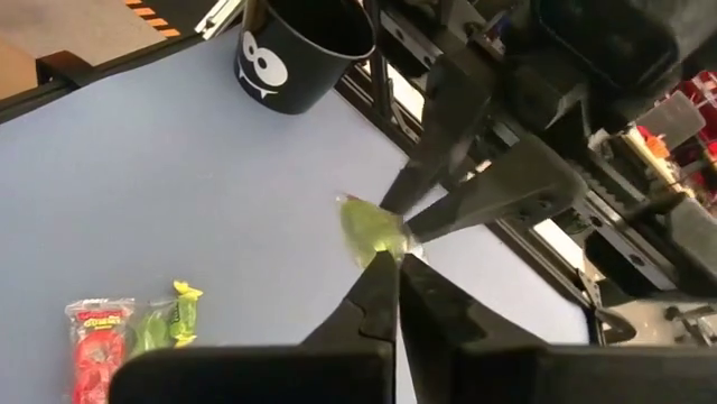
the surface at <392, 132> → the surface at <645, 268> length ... 43.0 cm
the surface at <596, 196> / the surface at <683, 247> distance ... 3.1 cm
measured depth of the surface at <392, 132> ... 54.3 cm
